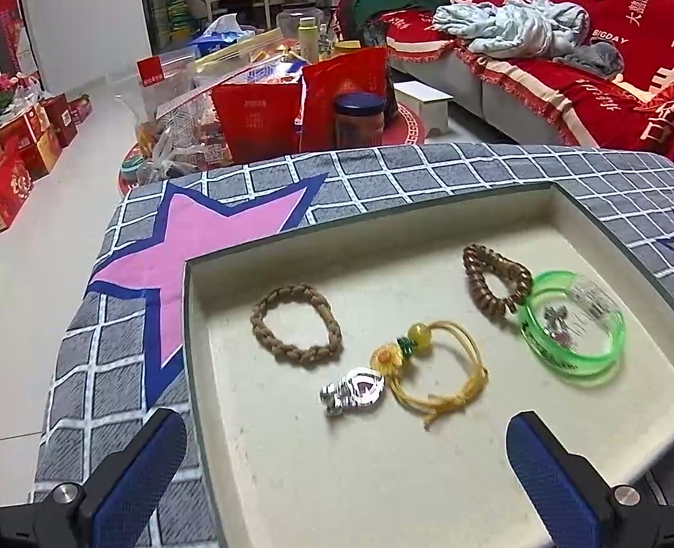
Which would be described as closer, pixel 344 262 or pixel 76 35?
pixel 344 262

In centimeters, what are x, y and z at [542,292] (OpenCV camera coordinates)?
(12.8, 1.0, 21.5)

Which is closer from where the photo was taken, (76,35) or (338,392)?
(338,392)

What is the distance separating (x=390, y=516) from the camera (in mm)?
144

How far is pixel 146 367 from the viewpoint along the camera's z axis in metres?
0.207

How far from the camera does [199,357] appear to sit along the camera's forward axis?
0.623 feet

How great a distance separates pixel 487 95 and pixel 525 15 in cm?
40.0

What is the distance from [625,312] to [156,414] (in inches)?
11.37

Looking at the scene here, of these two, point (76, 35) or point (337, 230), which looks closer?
point (337, 230)

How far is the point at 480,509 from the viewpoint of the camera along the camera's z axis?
5.59 inches

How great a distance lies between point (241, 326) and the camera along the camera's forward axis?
0.225m

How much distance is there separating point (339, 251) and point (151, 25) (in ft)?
16.421

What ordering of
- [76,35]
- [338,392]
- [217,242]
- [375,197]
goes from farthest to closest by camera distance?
[76,35] > [375,197] > [217,242] > [338,392]

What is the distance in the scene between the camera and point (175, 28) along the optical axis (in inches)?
169.04

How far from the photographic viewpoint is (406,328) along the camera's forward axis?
0.217m

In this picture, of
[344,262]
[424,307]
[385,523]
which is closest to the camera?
[385,523]

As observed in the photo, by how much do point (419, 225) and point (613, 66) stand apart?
5.198 ft

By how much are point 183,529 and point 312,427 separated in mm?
84

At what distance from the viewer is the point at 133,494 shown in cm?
7.0

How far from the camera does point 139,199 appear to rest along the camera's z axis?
34.2 centimetres

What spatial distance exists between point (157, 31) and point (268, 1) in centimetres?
159.2

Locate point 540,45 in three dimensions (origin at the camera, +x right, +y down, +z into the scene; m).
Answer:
(0.758, -0.882, 1.114)

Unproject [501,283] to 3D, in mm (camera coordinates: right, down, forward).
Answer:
(110, 5, 240)
